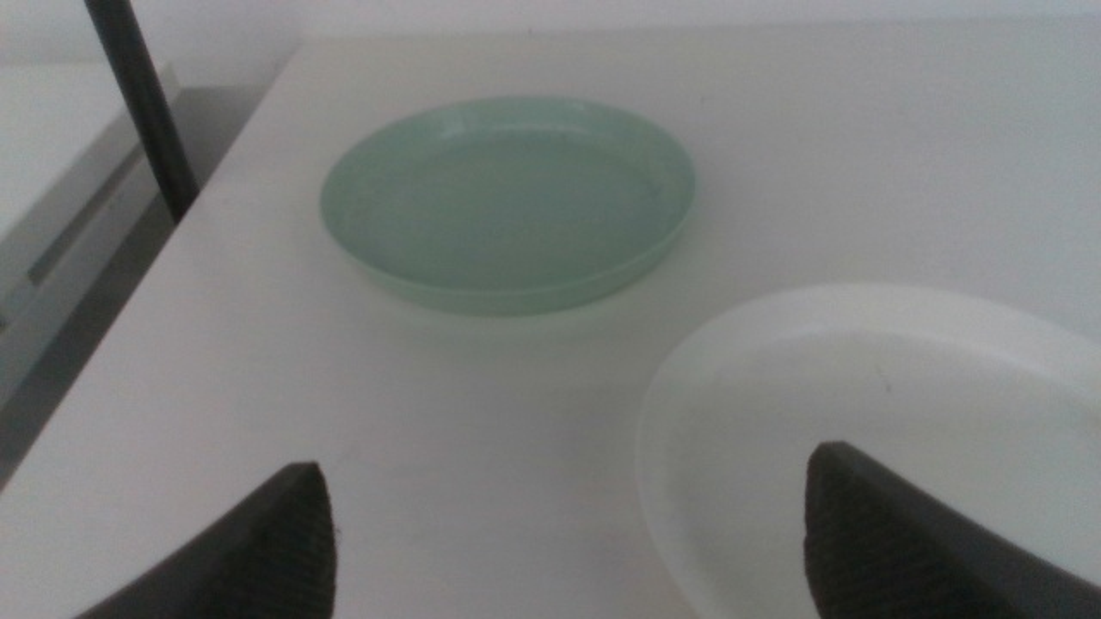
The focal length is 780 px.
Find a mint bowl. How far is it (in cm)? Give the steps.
Pixel: (508, 205)
Edge pixels: (320, 206), (688, 206)
Size in the image = 688 - 320 = 368 px
Actual size ≈ 18.4 cm
Distance = focal length · actual size / size in the image = 780 · 18.4 / 368 = 39.0 cm
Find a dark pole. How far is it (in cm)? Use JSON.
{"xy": [147, 104], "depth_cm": 39.4}
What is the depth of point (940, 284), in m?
0.347
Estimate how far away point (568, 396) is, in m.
0.308
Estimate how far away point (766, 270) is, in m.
0.360
